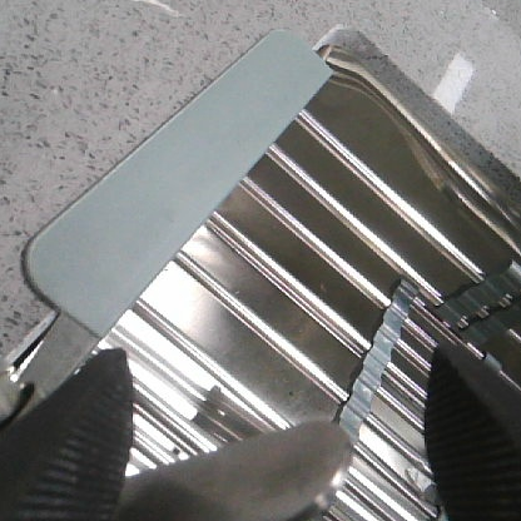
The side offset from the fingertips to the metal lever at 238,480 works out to 0.3 inches left.
